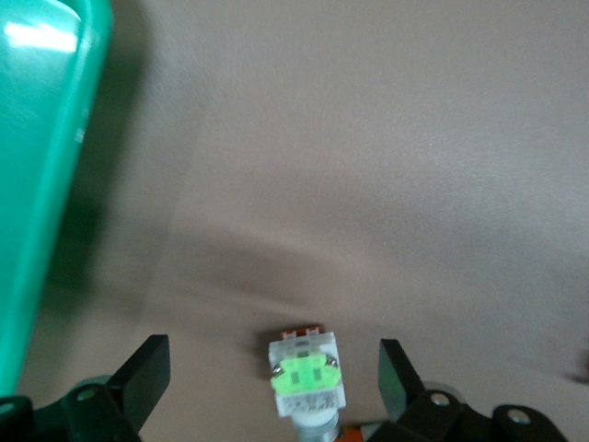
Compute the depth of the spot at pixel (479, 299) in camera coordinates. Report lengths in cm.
20.9 cm
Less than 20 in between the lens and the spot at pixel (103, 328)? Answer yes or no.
Yes
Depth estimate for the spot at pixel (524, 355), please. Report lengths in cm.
22.0 cm
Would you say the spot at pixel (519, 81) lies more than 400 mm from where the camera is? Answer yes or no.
No
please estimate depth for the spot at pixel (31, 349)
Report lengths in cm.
20.6 cm
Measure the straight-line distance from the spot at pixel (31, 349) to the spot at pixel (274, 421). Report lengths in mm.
151 mm
